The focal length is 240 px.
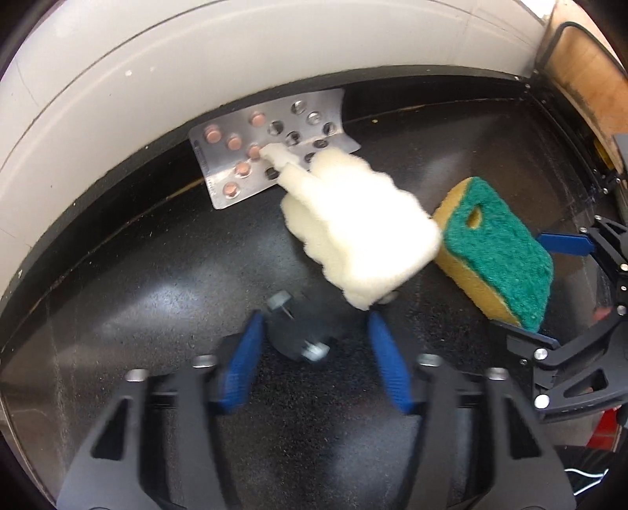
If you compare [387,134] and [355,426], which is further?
[387,134]

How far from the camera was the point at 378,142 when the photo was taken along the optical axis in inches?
7.08

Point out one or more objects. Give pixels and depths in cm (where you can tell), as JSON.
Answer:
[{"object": "silver blister pack", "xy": [267, 144]}, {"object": "white tiled wall", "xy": [196, 59]}, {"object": "small black toy car", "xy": [294, 334], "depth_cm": 14.1}]

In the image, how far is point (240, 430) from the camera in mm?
120

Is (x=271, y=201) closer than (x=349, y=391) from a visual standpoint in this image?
No

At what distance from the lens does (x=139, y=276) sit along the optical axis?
0.467 feet

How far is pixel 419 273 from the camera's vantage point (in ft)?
0.51

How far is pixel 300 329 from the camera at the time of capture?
0.466ft

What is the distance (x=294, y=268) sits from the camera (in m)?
0.15

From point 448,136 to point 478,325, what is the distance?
0.577 feet

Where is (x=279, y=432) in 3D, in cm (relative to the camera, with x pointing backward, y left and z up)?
(-12.1, 2.2, -11.3)

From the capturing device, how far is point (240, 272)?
0.485 ft

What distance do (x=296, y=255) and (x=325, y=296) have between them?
0.03 meters

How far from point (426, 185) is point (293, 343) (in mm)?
153

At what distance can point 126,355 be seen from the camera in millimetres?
126

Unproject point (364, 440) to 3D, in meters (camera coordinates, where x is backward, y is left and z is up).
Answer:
(-0.120, -0.033, -0.120)

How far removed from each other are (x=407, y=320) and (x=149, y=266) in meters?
0.18

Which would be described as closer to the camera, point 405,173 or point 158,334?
point 158,334
